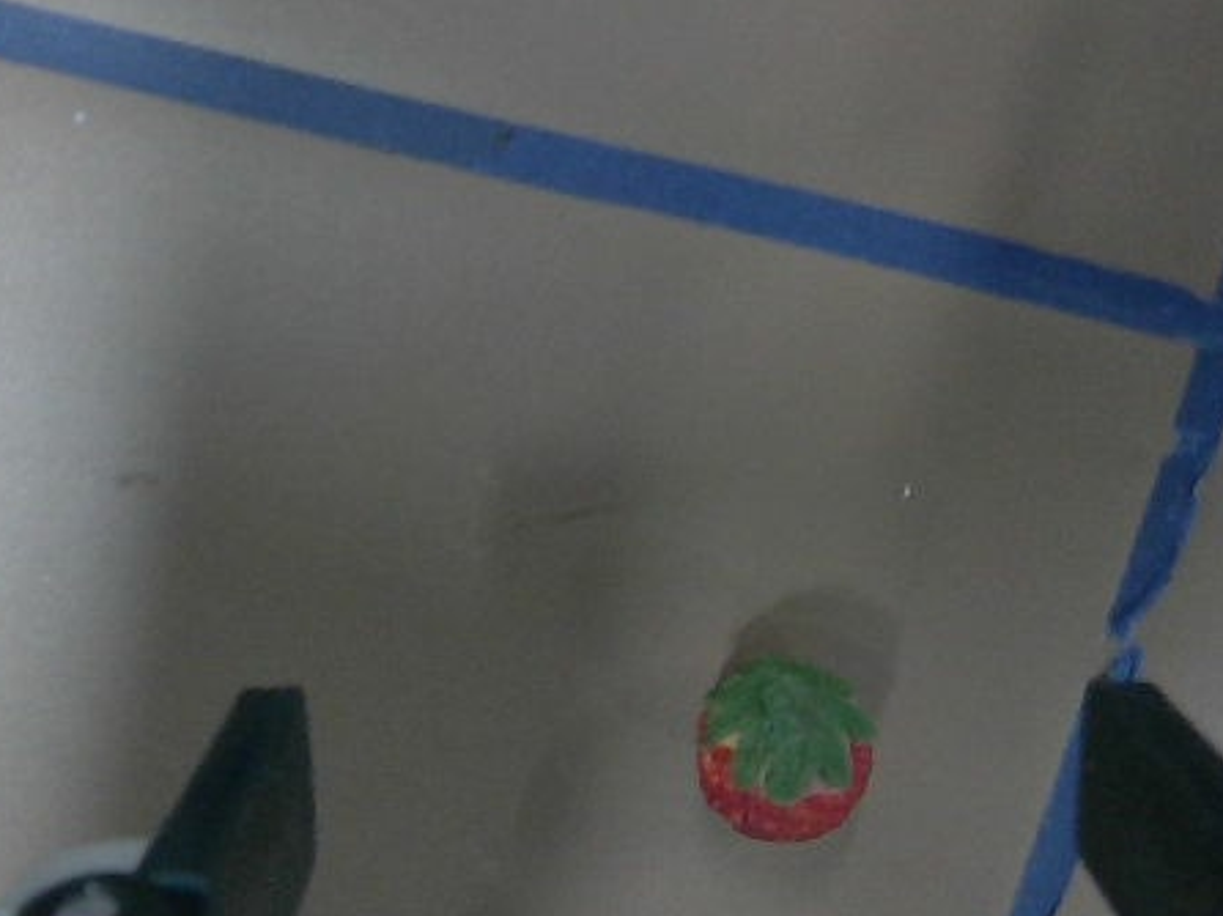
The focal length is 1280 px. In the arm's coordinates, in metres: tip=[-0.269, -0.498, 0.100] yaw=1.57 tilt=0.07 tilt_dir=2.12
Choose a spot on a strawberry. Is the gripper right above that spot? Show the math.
Strawberry: pixel (785, 758)
Where the gripper would land: (642, 542)
Error right in the picture ≈ 0.021 m
Error up in the picture ≈ -0.030 m
Picture right, in the arm's axes = (cos(yaw), sin(yaw)) = (cos(1.57), sin(1.57)) = (0.001, 1.000)
Picture up, in the arm's axes = (-sin(yaw), cos(yaw)) = (-1.000, 0.001)
Move = error right × picture right + error up × picture up = 0.021 × (0.001, 1.000) + (-0.030) × (-1.000, 0.001) = (0.030, 0.021) m
Target = tip + move = (-0.269, -0.498) + (0.030, 0.021) = (-0.239, -0.477) m
Length of the move = √(0.030² + 0.021²) = 0.037 m
Lined up (within 0.02 m)? 0.037 ≥ 0.02, so no
